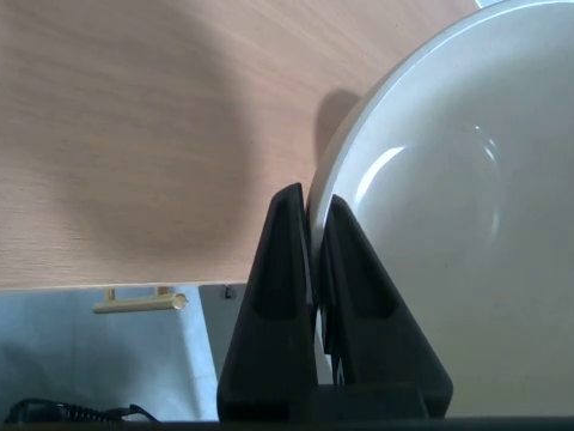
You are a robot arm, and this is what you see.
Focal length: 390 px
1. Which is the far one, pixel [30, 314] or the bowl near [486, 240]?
pixel [30, 314]
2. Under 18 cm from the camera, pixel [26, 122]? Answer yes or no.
yes
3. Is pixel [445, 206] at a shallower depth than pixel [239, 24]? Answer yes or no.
yes
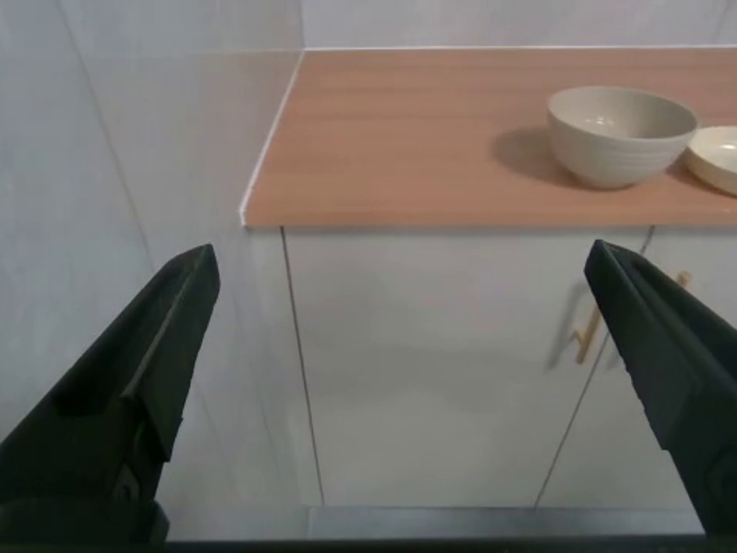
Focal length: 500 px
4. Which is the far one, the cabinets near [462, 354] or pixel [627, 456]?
pixel [627, 456]
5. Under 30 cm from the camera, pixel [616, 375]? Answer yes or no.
no
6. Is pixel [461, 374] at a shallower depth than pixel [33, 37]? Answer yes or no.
no
